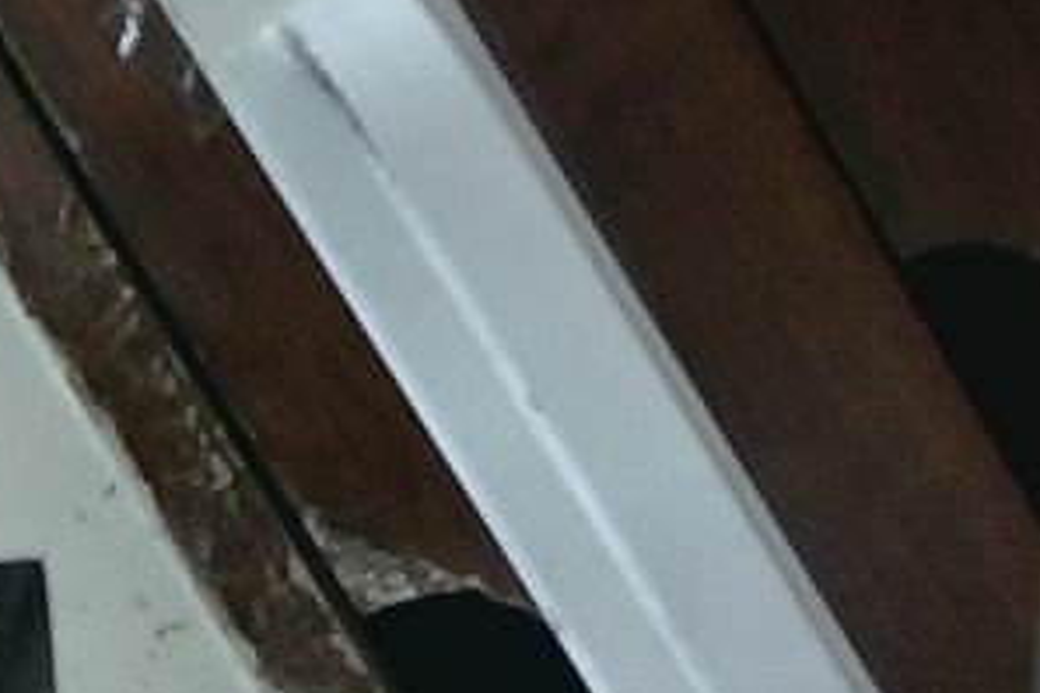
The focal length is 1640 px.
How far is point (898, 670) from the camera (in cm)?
20.4
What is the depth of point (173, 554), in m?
0.195
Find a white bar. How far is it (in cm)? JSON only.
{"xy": [320, 22], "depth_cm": 16.8}
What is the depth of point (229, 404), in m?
0.195
